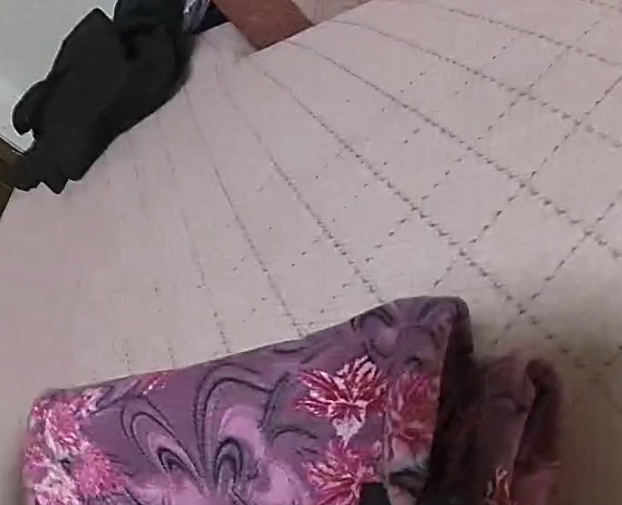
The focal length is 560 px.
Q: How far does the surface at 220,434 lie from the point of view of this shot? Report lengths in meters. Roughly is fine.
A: 0.15m.
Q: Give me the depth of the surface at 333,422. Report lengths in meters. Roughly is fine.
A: 0.13m.
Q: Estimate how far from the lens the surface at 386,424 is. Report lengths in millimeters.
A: 119mm.
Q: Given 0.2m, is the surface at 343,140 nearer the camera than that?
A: No.
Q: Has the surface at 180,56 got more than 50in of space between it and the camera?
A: No.
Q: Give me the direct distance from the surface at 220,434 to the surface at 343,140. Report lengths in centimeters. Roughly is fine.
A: 18cm.
